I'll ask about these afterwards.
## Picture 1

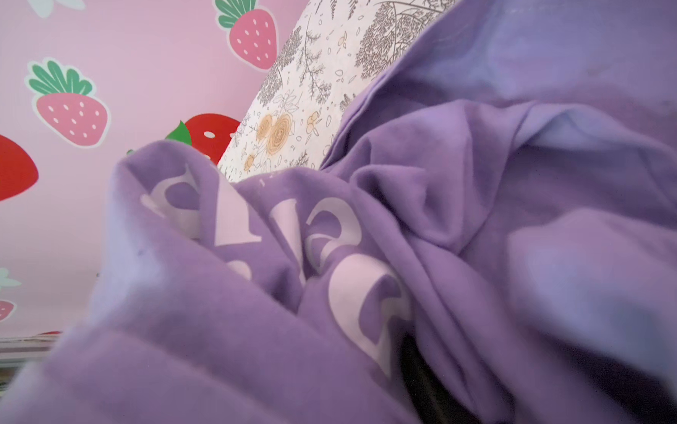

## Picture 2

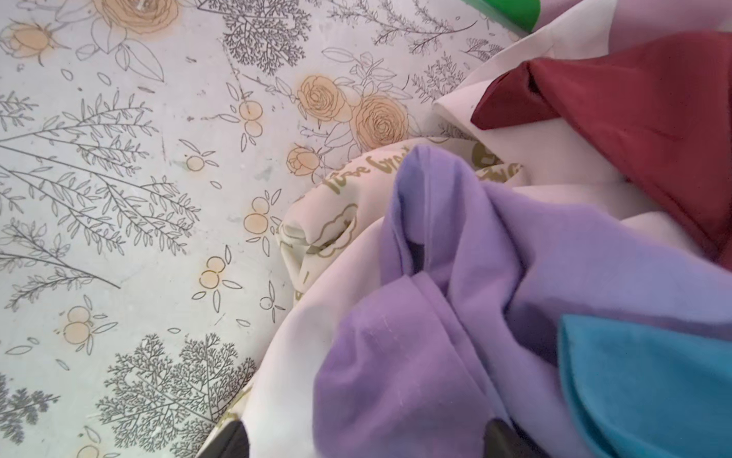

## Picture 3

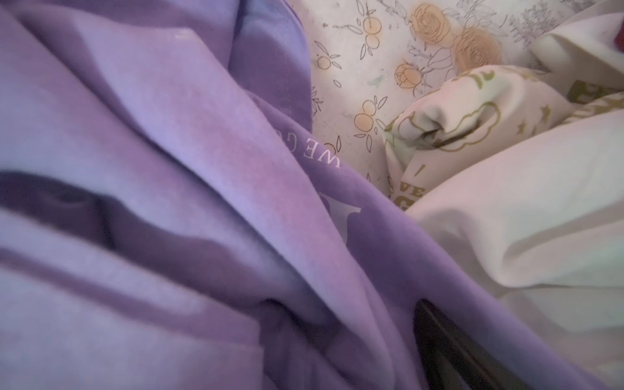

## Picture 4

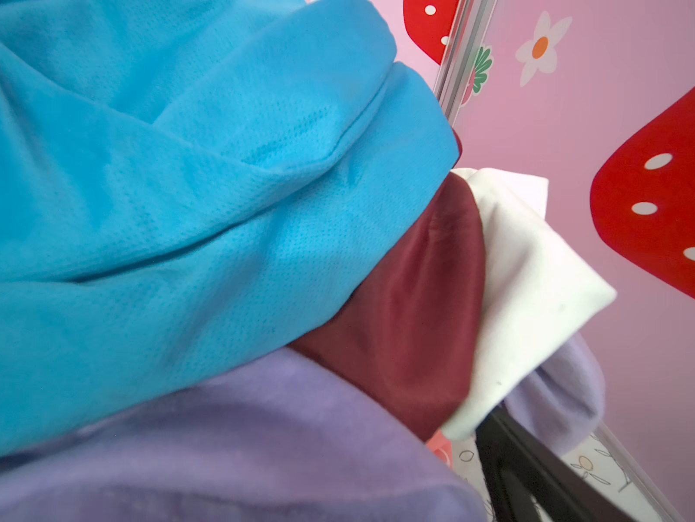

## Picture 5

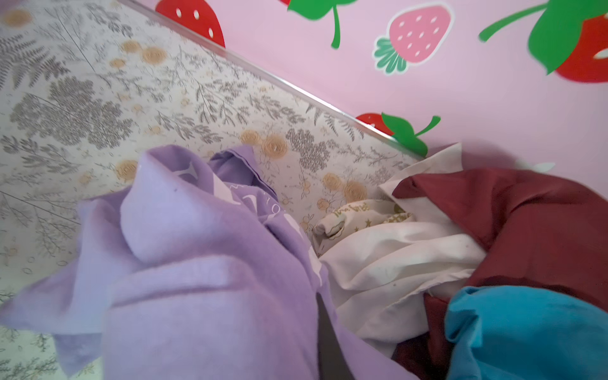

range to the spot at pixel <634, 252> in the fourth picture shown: 10 inches.
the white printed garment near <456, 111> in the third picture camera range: 4 inches.
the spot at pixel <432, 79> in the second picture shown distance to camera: 10 inches.
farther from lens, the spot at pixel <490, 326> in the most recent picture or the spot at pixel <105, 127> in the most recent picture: The spot at pixel <105, 127> in the most recent picture.
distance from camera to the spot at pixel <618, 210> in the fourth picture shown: 10 inches.
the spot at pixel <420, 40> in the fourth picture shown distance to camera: 16 inches.
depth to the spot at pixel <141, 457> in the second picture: 6 inches.
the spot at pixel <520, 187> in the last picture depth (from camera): 9 inches.
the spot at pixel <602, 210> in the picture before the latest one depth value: 11 inches.
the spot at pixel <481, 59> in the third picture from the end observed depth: 6 inches.
